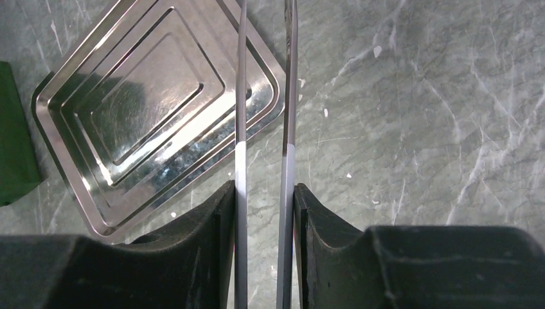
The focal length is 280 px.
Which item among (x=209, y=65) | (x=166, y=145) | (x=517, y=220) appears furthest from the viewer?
(x=166, y=145)

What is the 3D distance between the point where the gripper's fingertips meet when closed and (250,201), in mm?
173

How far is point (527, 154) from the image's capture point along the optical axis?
9.10 inches

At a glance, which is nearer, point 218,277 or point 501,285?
point 501,285

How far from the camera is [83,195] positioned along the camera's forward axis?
401 mm

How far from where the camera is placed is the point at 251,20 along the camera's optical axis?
30.6cm

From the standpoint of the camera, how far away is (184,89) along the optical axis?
33.8 cm

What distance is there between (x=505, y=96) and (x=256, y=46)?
234 mm

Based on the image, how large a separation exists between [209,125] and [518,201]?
309 mm

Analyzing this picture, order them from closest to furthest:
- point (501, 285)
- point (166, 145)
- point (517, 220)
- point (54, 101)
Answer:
point (501, 285) → point (517, 220) → point (166, 145) → point (54, 101)

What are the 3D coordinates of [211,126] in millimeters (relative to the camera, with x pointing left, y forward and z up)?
(78, 328, 31)

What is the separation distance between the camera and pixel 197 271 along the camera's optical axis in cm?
7.6

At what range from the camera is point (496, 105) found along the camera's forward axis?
9.31 inches

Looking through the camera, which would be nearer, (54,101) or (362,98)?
(362,98)

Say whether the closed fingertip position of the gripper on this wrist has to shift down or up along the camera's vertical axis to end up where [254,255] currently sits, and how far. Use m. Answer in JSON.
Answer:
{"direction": "down", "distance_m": 0.098}

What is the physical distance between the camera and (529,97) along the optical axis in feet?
0.751

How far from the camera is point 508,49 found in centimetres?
23.2

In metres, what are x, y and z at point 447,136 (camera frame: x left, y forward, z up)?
(-0.153, 0.250, 0.015)

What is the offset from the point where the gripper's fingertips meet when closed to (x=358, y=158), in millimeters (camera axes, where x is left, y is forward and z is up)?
(-86, 126, 14)

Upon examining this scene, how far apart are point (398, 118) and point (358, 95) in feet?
0.140

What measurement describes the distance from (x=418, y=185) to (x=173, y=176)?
27.7 centimetres

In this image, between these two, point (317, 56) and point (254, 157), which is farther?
point (254, 157)

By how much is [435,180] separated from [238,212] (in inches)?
7.98

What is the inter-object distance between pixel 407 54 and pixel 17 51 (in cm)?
56.7

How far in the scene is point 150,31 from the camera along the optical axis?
35.2cm

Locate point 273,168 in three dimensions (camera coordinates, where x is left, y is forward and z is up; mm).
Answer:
(4, 306, -17)

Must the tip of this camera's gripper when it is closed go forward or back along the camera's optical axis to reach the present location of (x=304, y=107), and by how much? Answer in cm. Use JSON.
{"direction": "forward", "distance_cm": 14.2}
